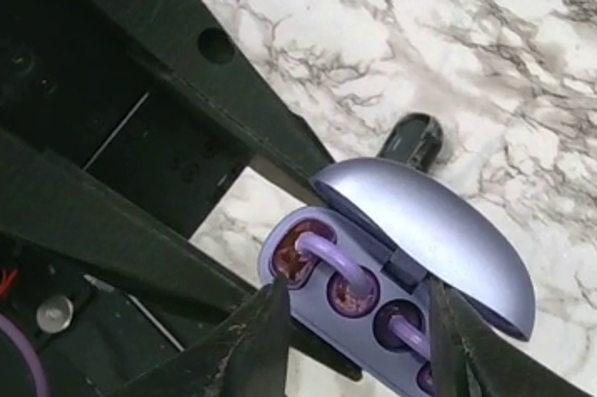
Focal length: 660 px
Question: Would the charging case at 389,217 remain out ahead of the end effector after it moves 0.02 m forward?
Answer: Nope.

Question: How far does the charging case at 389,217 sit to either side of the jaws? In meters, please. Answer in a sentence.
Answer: Laterally, the charging case at 389,217 lies away from the gripper tips by 0.007 m to the right.

